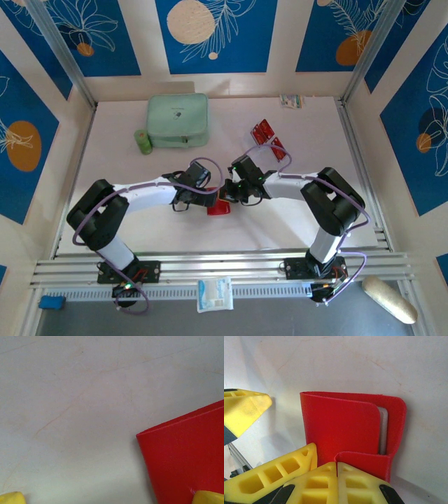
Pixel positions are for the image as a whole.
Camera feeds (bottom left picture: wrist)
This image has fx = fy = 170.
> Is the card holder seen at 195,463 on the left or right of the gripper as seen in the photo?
right
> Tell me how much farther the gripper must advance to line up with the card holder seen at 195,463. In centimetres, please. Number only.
1.0
